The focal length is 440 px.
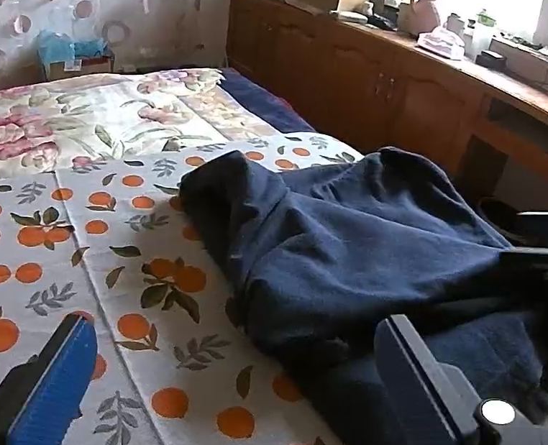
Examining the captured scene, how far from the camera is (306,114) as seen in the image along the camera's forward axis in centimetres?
192.3

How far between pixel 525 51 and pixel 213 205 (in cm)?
158.6

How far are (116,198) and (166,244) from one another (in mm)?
76

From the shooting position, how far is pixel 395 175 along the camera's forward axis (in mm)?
422

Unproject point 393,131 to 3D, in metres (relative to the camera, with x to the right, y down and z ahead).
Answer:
(0.447, -0.336, 1.600)

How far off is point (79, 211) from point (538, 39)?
1832 mm

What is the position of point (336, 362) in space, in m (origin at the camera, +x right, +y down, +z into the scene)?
(0.036, 0.078, 0.240)

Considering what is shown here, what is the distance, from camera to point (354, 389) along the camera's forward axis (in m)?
0.23

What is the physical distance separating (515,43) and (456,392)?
1.82 meters

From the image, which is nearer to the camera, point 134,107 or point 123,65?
point 134,107

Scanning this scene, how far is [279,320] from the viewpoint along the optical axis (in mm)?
248

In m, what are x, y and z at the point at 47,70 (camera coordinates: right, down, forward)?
(-0.934, -0.637, 1.605)

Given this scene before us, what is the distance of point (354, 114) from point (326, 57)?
0.885ft

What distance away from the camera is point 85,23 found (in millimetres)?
1757

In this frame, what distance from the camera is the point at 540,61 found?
1.37 meters

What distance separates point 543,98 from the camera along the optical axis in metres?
1.29

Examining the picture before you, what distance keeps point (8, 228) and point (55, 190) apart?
0.215 ft

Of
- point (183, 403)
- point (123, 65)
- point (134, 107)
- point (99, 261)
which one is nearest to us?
point (183, 403)

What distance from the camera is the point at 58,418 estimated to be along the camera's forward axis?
84 mm

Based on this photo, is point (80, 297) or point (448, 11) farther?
point (448, 11)

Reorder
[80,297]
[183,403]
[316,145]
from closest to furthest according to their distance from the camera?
[183,403]
[80,297]
[316,145]

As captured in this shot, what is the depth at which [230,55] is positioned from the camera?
2.26 m

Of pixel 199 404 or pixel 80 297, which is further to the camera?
pixel 80 297
